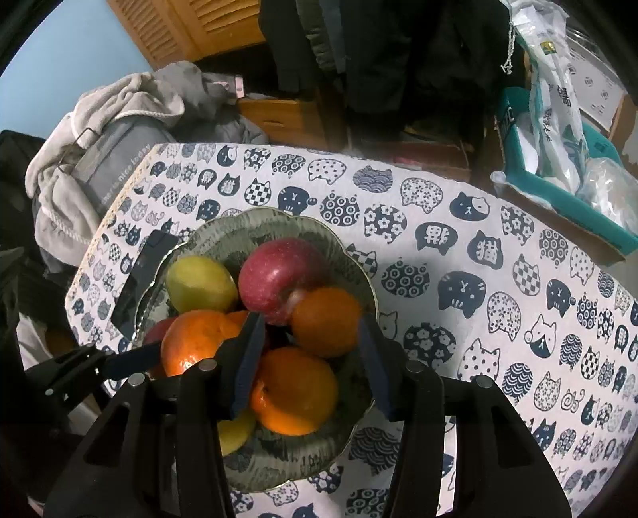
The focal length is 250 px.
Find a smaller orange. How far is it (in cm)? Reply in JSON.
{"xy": [325, 320], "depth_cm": 15.7}
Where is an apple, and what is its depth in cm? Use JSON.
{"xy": [279, 279], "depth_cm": 17.2}
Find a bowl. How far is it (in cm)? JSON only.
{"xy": [287, 466], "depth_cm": 15.5}
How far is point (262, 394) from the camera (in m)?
0.14
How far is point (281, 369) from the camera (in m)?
0.15
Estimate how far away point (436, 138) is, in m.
0.55
